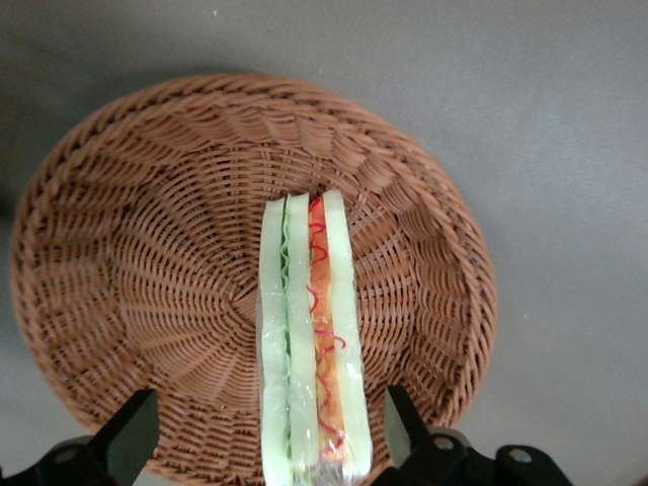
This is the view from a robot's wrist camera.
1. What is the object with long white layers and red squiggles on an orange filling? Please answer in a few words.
A wrapped sandwich
2. Which object lies further away from the lens, pixel x=37, y=455 or the sandwich @ x=309, y=333?
Pixel x=37, y=455.
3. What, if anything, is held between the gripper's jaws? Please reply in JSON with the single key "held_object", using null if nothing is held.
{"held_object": null}
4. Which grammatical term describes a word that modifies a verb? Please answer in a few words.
An adverb
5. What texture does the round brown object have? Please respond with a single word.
Woven
